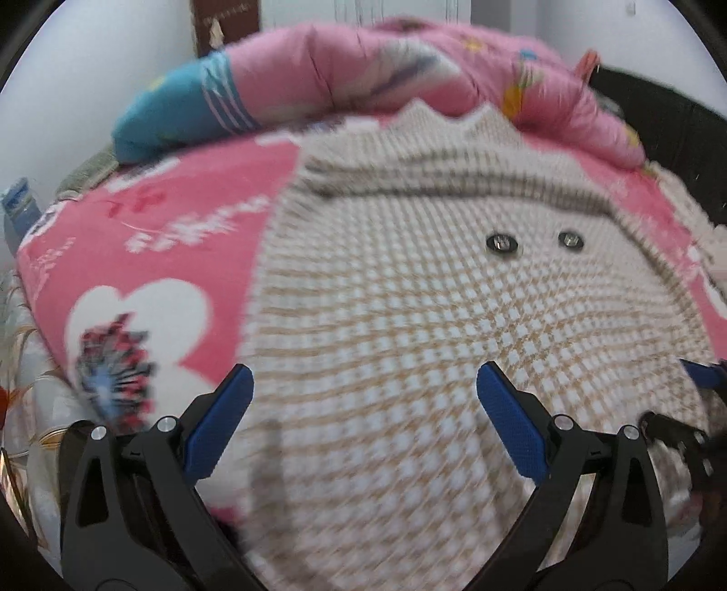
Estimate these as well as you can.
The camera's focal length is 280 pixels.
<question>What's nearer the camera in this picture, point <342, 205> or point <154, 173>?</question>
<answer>Going with point <342, 205>.</answer>
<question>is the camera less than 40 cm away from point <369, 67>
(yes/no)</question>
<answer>No</answer>
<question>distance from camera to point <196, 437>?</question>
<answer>It's roughly 6 cm from the lens.</answer>
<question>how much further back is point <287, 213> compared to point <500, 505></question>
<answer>It's 14 cm farther away.</answer>
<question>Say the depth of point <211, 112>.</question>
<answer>47 cm.</answer>
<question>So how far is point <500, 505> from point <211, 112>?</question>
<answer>roughly 74 cm</answer>
